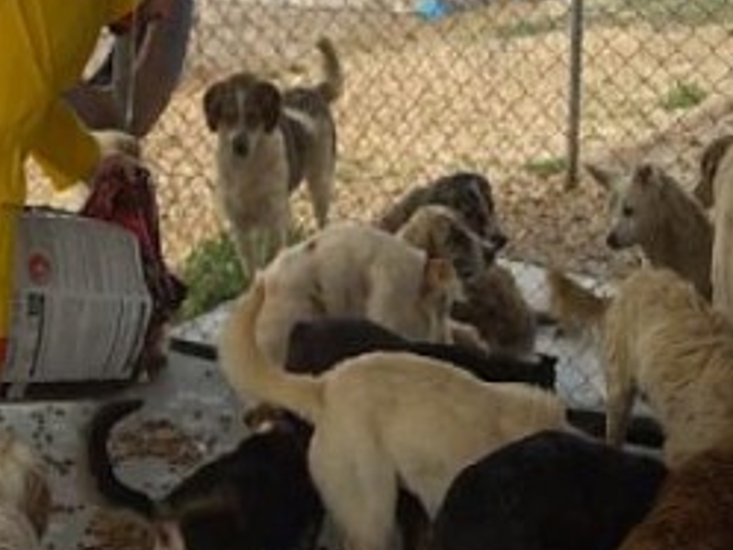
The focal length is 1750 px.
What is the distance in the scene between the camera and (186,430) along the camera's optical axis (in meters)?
5.61

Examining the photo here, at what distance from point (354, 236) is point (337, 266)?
12 centimetres

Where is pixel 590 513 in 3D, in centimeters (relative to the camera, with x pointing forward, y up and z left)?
(387, -52, -49)

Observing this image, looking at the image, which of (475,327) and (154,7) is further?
(475,327)

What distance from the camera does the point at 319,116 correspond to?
8.81 meters

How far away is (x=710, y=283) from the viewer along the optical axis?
5.89m

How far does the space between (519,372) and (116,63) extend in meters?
2.13

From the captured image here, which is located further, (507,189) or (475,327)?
(507,189)

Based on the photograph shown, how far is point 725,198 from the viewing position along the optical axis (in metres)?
5.30

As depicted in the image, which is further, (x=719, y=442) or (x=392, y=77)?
(x=392, y=77)

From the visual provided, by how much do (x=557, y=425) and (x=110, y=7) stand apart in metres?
1.52

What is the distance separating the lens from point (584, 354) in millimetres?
6317

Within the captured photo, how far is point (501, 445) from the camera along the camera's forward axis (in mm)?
4156

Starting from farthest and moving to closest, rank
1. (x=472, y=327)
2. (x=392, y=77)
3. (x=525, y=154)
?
1. (x=392, y=77)
2. (x=525, y=154)
3. (x=472, y=327)

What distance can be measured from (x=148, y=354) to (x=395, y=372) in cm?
167

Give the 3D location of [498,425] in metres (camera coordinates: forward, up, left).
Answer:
(4.25, -0.36, -0.32)

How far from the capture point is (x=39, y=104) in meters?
3.48

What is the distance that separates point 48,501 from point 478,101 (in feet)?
26.9

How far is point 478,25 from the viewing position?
1553 centimetres

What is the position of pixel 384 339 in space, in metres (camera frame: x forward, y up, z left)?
(5.13, -0.19, -0.05)

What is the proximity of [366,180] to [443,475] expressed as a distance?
239 inches

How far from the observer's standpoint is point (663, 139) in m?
10.8

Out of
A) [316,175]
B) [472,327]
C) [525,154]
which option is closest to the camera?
[472,327]
